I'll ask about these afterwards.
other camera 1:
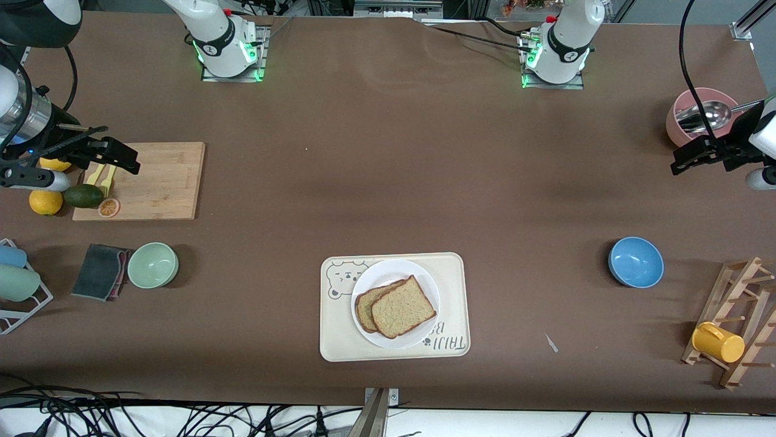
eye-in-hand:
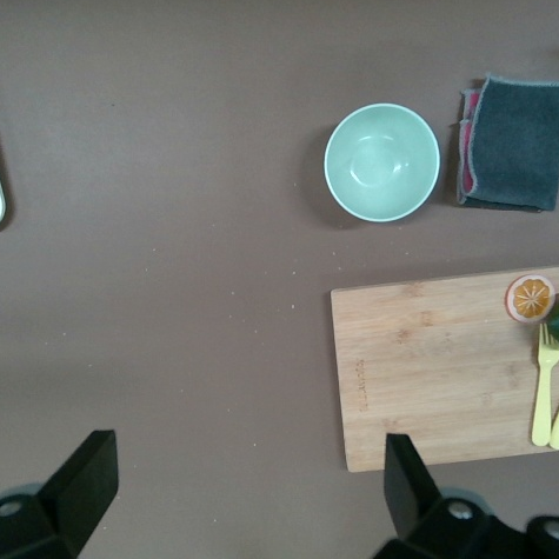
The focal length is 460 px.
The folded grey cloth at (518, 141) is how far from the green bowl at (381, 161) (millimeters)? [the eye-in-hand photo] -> ~151 millimeters.
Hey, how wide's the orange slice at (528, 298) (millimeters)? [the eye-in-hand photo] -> ~57 millimeters.
